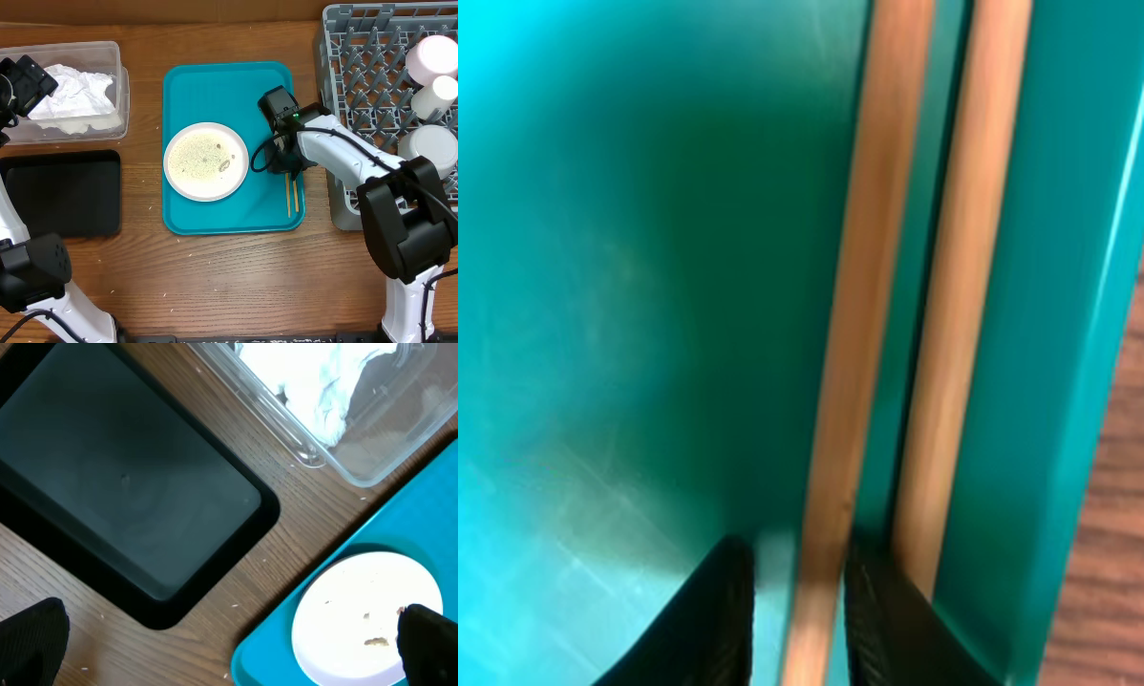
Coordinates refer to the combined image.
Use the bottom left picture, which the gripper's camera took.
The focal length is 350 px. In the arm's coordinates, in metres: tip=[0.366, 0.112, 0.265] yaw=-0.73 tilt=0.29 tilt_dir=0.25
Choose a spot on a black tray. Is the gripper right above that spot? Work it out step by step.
Black tray: at (115, 485)
Where the gripper would land: (191, 473)
Offset right in the image: about -0.075 m
Offset up in the image: about -0.011 m
Image right, in the arm's axes = (cos(yaw), sin(yaw)) = (cos(-0.73), sin(-0.73)) = (0.745, -0.667)
Image up, in the arm's axes = (-sin(yaw), cos(yaw)) = (0.667, 0.745)
Move = offset right * image right + offset up * image up = -0.075 * (0.745, -0.667) + (-0.011) * (0.667, 0.745) = (-0.063, 0.042) m
Target = tip + move = (0.366, 0.112) + (-0.063, 0.042) = (0.303, 0.154) m
Distance to move = sqrt((-0.063)^2 + 0.042^2) = 0.076 m
Lined up (within 0.02 m)? 0.076 >= 0.02, so no
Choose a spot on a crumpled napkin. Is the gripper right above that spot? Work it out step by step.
Crumpled napkin: at (320, 356)
Where the gripper would land: (191, 473)
Offset right in the image: about 0.125 m
Offset up in the image: about 0.116 m
Image right, in the arm's axes = (cos(yaw), sin(yaw)) = (cos(-0.73), sin(-0.73)) = (0.745, -0.667)
Image up, in the arm's axes = (-sin(yaw), cos(yaw)) = (0.667, 0.745)
Move = offset right * image right + offset up * image up = 0.125 * (0.745, -0.667) + 0.116 * (0.667, 0.745) = (0.170, 0.003) m
Target = tip + move = (0.366, 0.112) + (0.170, 0.003) = (0.536, 0.115) m
Distance to move = sqrt(0.170^2 + 0.003^2) = 0.170 m
Lined up (within 0.02 m)? 0.170 >= 0.02, so no
